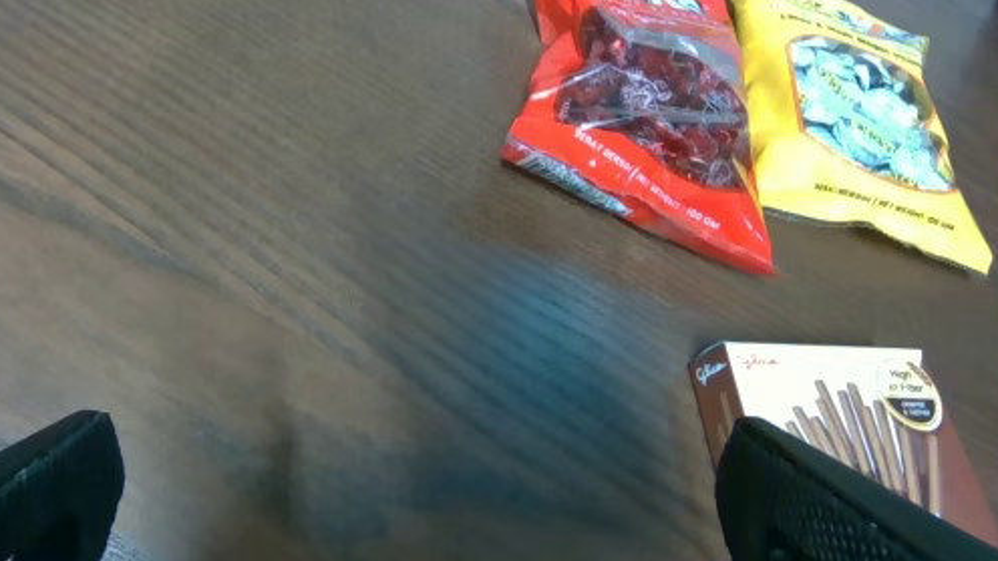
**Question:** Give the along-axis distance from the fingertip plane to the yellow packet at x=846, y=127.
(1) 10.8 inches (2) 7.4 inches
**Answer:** (2)

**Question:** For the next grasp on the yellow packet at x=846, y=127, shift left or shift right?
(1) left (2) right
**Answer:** (2)

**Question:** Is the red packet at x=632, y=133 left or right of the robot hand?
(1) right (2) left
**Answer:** (1)

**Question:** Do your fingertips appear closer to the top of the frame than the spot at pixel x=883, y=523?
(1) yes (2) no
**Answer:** (1)

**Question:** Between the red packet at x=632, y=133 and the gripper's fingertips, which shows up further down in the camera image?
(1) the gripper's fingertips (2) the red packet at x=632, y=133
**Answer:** (1)

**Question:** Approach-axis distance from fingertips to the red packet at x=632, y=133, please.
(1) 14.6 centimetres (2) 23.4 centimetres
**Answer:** (1)

